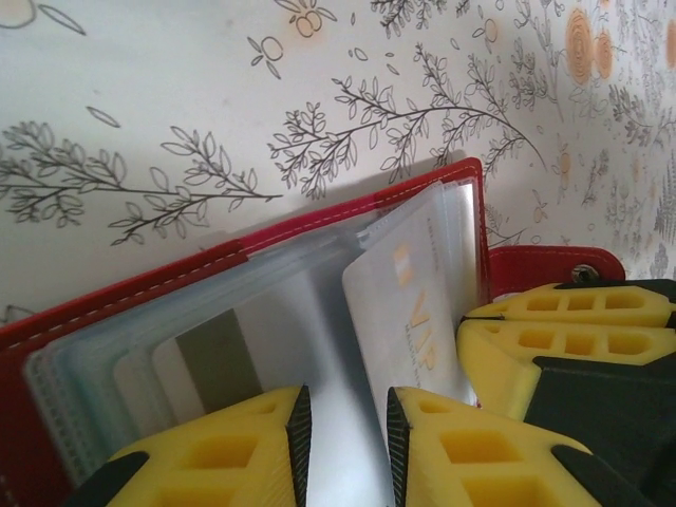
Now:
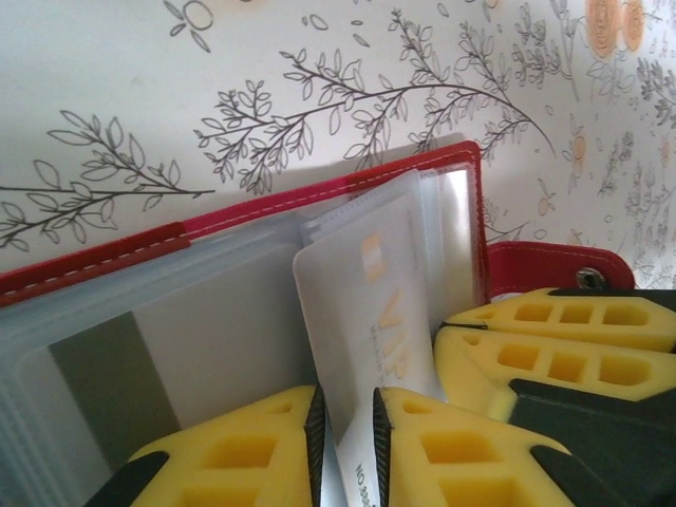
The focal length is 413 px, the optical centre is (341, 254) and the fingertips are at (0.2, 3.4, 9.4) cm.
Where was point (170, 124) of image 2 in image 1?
[250, 138]
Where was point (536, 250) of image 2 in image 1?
[535, 252]
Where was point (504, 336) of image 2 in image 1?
[521, 324]
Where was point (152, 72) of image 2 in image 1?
[238, 95]
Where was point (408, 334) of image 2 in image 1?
[434, 329]
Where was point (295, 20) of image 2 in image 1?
[343, 52]
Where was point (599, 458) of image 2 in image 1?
[614, 416]
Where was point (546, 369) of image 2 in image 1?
[562, 347]
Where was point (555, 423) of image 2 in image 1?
[574, 389]
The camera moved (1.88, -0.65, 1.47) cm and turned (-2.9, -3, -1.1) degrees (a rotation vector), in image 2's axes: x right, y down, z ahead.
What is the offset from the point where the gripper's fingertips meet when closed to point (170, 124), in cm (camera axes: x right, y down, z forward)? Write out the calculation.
Same point in image 1: (250, 138)
Lens distortion: small
With the camera's turn undone = (250, 138) rotated by (2.9, 3, 1.1) degrees = (274, 115)
Shift in x = 274 - 170 = 104 px
Pixels from centre = 274 - 341 = -67 px
Depth = (focal length * move right - pixels from centre * move ahead) / shift = (413 * 1.88 - (-67) * 1.47) / 104 = (776.44 - (-98.49)) / 104 = 874.93 / 104 = 8.4 cm
Right of the camera = (x - centre x) * depth / focal length = (170 - 341) * 8.4 / 413 = -3.5 cm
Down from the camera = (y - centre y) * depth / focal length = (124 - 254) * 8.4 / 413 = -2.6 cm
Offset = (right, down, depth) - fingertips = (-3.5, -2.6, 8.4) - (0.2, 3.4, 9.4) = (-3.7, -6.0, -1.0) cm
Would the fingertips close on that exact spot? no
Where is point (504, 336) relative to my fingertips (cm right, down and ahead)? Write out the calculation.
Same point in image 1: (521, 324)
Lens distortion: small
With the camera's turn undone = (521, 324) rotated by (2.9, 3, 1.1) degrees = (545, 308)
Shift in x = 545 - 504 = 41 px
Pixels from centre = 545 - 341 = 204 px
Depth = (focal length * move right - pixels from centre * move ahead) / shift = (413 * 1.88 - 204 * 1.47) / 41 = (776.44 - 299.88) / 41 = 476.56 / 41 = 11.6 cm
Right of the camera = (x - centre x) * depth / focal length = (504 - 341) * 11.6 / 413 = 4.6 cm
Down from the camera = (y - centre y) * depth / focal length = (336 - 254) * 11.6 / 413 = 2.3 cm
Offset = (right, down, depth) - fingertips = (4.6, 2.3, 11.6) - (0.2, 3.4, 9.4) = (4.4, -1.1, 2.2) cm
Would the fingertips close on that exact spot? no
